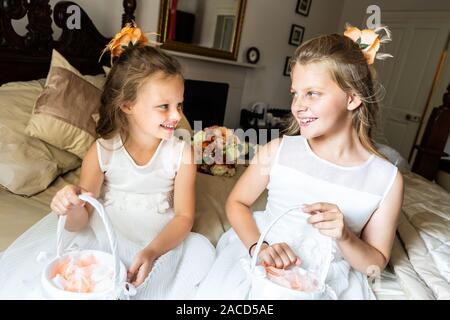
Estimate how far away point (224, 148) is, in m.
1.72
